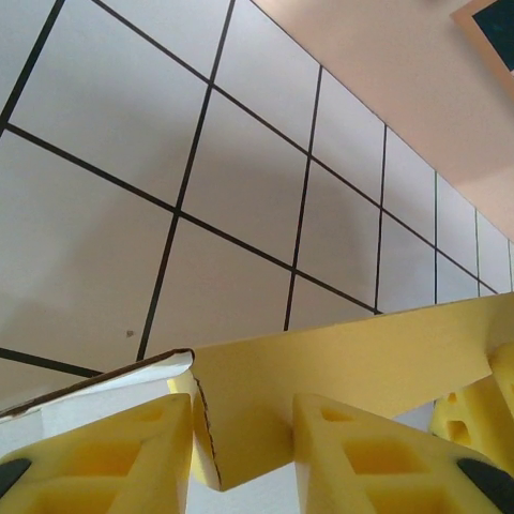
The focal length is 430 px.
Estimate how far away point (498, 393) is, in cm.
17.1
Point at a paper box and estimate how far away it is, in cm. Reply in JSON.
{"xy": [383, 364], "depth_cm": 12.3}
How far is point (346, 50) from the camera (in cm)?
36.0
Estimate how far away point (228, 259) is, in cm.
26.9
